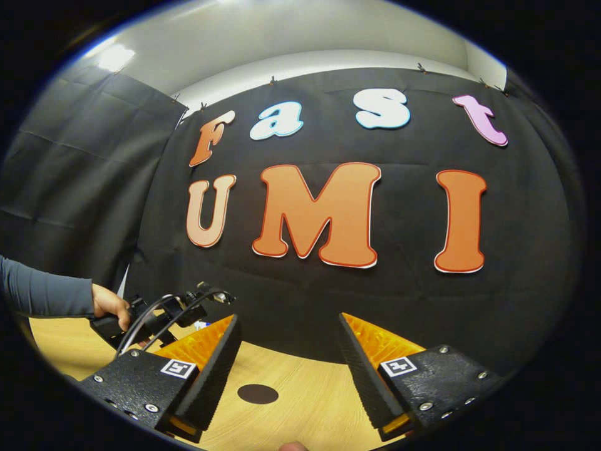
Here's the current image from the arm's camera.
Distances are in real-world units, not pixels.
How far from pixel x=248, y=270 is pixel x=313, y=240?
about 21.5 centimetres
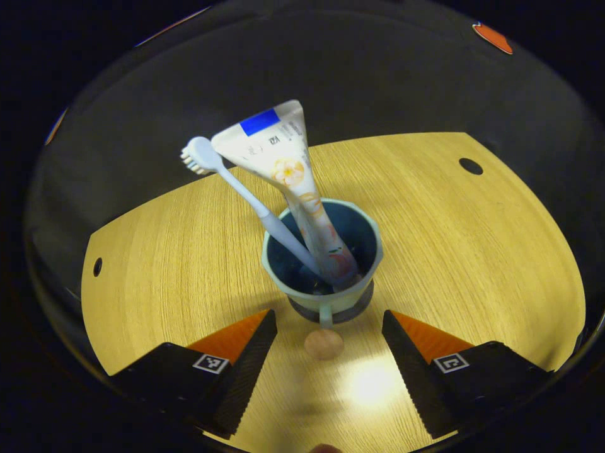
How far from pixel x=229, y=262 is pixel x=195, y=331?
about 13.6 centimetres
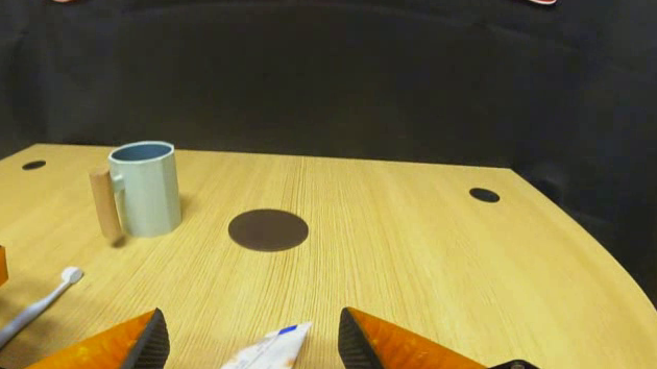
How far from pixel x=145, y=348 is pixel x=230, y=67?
about 47.4 centimetres
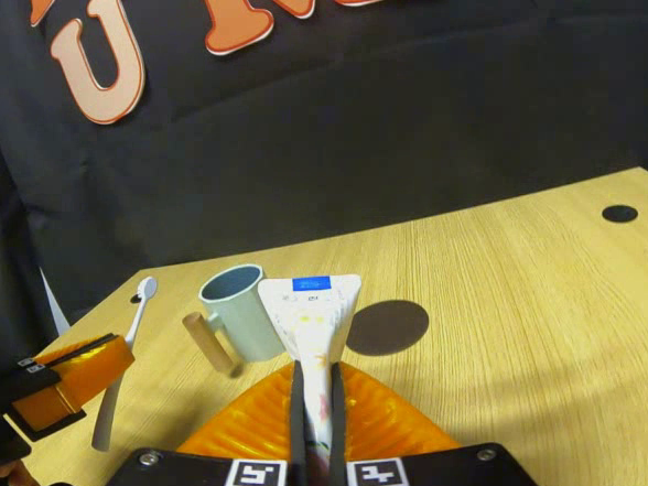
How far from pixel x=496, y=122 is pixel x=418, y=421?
about 42.1 centimetres
